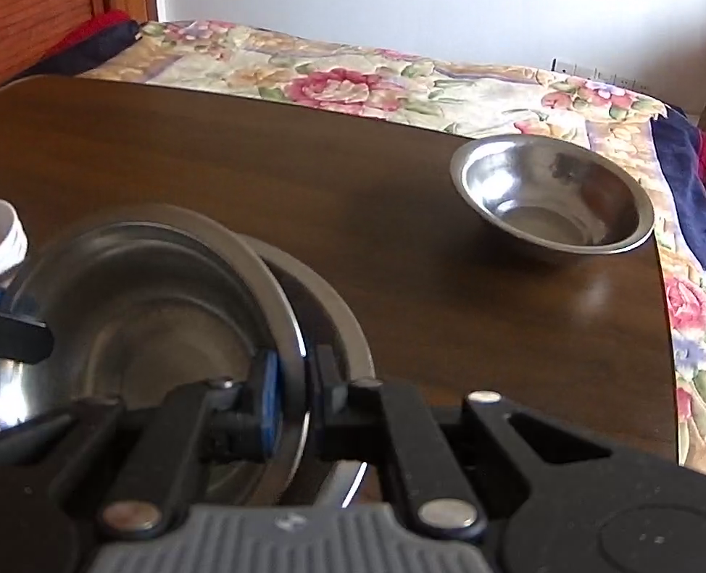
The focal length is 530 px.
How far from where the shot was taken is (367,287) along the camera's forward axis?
0.982 feet

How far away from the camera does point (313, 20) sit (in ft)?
6.784

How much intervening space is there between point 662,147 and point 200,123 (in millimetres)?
1042

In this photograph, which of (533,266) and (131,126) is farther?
(131,126)

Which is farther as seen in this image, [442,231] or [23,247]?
[442,231]

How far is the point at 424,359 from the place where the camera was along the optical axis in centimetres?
26.4

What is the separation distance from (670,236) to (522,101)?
51.8 centimetres

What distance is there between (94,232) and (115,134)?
1.010 ft

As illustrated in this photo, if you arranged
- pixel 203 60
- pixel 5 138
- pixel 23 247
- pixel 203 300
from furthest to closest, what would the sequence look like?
1. pixel 203 60
2. pixel 5 138
3. pixel 23 247
4. pixel 203 300

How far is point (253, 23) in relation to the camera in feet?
7.040

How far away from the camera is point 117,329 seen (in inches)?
7.22

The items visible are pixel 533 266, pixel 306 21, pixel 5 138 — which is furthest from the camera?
pixel 306 21

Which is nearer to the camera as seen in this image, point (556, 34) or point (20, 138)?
point (20, 138)

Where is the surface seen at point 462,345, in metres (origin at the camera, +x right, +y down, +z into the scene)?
(0.056, 0.031, 0.271)

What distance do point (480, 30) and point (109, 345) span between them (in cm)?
207.9

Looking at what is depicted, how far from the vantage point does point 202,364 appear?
0.175 meters

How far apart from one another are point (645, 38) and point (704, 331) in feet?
5.165

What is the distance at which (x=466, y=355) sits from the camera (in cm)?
26.7

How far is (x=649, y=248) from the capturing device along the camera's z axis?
1.107 ft

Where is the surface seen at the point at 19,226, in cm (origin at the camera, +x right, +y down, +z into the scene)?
(-19.2, -3.2, 26.7)

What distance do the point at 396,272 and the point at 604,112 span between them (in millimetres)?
1075

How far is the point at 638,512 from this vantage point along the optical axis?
5.7cm

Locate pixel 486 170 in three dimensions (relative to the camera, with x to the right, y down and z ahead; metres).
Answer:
(0.090, -0.076, 0.347)
